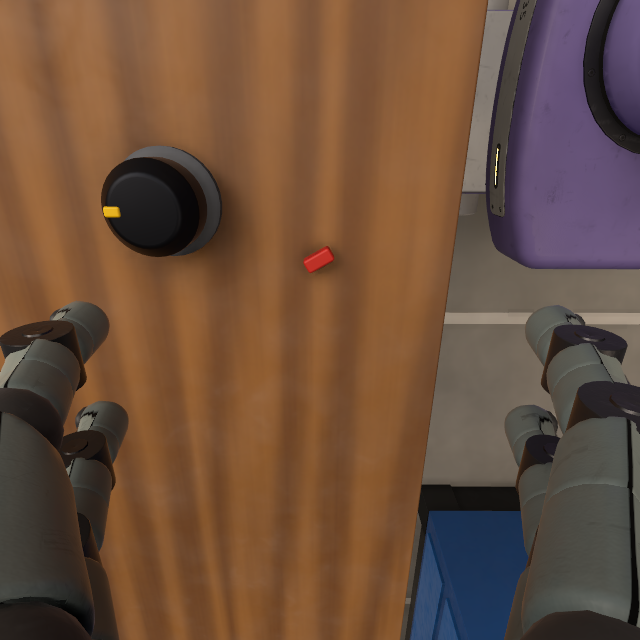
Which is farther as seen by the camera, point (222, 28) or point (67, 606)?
point (222, 28)

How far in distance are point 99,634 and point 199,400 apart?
0.25m

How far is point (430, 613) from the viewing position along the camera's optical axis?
135.5 cm

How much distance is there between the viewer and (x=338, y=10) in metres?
0.22

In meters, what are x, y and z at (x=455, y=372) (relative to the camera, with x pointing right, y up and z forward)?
(0.458, -0.178, 1.349)

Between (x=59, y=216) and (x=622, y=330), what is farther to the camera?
(x=622, y=330)

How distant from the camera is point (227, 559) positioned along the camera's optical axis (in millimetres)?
394

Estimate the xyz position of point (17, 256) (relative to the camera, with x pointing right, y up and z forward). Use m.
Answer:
(-0.208, 0.044, 0.274)

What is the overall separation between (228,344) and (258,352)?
0.076 feet

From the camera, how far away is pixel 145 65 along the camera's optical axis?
230 mm

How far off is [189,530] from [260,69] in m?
0.39

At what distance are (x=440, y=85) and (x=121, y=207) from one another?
19.6 centimetres

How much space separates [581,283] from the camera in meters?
1.23

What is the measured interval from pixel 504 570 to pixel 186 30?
4.893ft

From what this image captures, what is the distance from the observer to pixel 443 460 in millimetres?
1500

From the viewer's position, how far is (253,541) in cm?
38.4

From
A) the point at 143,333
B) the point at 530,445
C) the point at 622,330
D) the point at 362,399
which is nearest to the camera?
the point at 530,445

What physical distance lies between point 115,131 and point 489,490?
1.69 meters

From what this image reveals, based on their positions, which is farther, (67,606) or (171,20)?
(171,20)

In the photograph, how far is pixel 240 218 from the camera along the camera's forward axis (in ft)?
0.87

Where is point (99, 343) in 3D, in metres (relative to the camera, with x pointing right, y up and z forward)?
(-0.067, -0.007, 0.121)

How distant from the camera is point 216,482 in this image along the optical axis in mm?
355

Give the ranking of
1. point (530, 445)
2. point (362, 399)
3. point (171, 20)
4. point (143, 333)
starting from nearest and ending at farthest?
point (530, 445) → point (171, 20) → point (143, 333) → point (362, 399)
